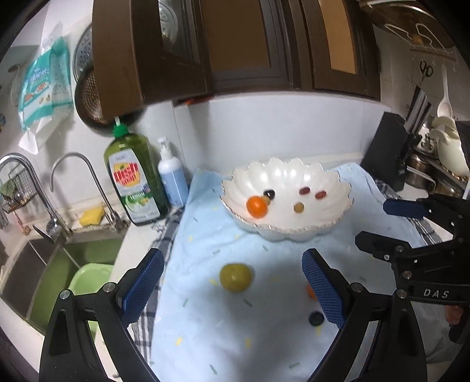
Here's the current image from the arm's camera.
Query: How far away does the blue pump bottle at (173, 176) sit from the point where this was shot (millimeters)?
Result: 404 mm.
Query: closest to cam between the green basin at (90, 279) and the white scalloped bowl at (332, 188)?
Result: The white scalloped bowl.
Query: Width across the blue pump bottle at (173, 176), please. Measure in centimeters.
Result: 5.8 cm.
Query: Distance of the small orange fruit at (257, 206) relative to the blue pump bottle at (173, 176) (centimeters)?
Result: 20.3 cm.
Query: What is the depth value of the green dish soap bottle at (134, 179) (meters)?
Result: 0.348 m.
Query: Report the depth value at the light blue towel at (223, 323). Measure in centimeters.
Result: 20.8 cm.
